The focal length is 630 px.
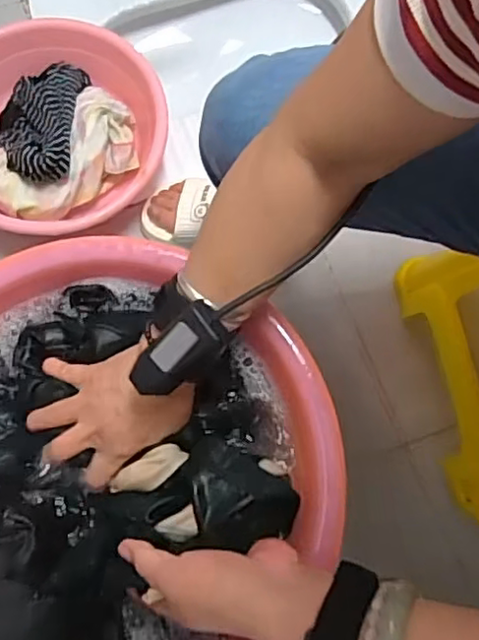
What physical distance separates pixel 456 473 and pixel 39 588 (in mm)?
490

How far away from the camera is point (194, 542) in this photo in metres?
0.453

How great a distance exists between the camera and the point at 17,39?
777 millimetres

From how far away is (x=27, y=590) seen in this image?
0.432m

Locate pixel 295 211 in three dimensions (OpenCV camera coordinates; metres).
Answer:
(0.032, -0.067, 0.376)

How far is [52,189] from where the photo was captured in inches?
29.73

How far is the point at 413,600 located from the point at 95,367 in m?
0.272

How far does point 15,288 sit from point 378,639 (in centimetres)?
34.7

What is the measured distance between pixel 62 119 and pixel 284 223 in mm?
504

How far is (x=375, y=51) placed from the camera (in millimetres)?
291

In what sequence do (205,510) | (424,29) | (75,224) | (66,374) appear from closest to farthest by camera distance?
(424,29) < (205,510) < (66,374) < (75,224)

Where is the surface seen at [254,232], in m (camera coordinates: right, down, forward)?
(0.008, -0.056, 0.389)

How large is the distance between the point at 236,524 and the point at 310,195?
0.776 ft

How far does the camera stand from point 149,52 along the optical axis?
1008 mm

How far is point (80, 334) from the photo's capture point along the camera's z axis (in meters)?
0.505

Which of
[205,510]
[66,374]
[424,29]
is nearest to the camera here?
[424,29]

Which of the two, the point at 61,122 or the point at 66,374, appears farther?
the point at 61,122

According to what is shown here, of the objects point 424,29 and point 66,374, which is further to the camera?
point 66,374

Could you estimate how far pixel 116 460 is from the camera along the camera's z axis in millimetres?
485

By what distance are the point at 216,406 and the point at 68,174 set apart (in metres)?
0.405

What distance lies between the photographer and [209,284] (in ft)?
1.367

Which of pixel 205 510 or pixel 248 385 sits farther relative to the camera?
pixel 248 385

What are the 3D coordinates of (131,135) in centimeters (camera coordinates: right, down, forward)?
(-14.4, -24.4, 79.7)
